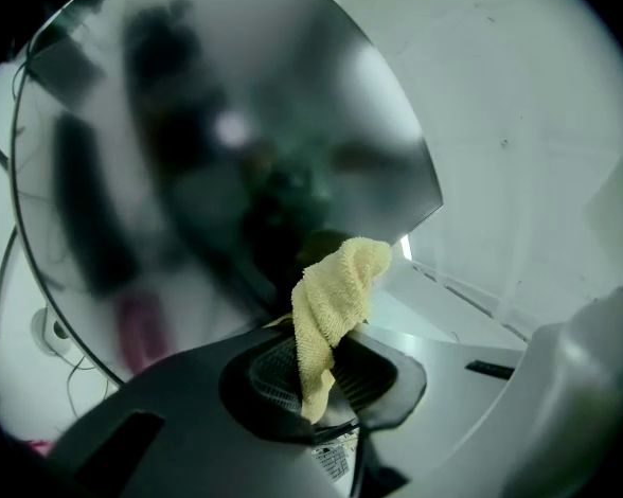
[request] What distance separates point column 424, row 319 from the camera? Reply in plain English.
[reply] Seen from the camera, point column 424, row 319 lies at a depth of 2692 millimeters.
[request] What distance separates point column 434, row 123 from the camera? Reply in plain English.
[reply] Seen from the camera, point column 434, row 123 lies at a depth of 1528 millimeters.
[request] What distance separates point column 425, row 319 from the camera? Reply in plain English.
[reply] Seen from the camera, point column 425, row 319 lies at a depth of 2682 millimeters.
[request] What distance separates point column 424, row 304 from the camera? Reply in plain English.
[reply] Seen from the camera, point column 424, row 304 lies at a depth of 2945 millimeters.
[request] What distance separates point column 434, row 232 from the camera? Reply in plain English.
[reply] Seen from the camera, point column 434, row 232 lies at a depth of 2696 millimeters.
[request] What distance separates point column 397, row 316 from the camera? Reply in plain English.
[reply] Seen from the camera, point column 397, row 316 lies at a depth of 3023 millimeters.
